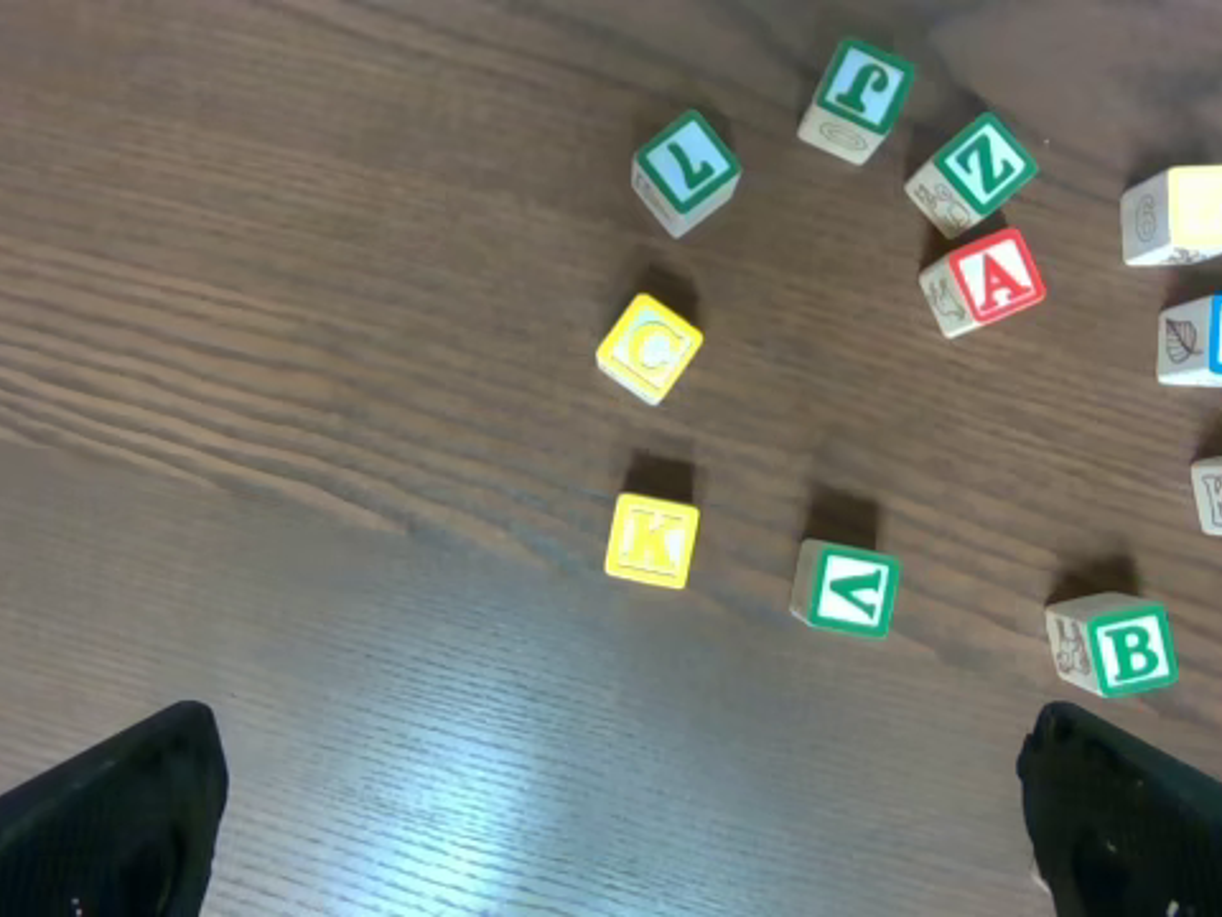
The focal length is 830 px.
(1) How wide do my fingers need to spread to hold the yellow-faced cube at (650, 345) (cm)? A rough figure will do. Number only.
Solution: 3
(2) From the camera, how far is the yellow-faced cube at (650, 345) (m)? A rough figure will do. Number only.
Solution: 0.30
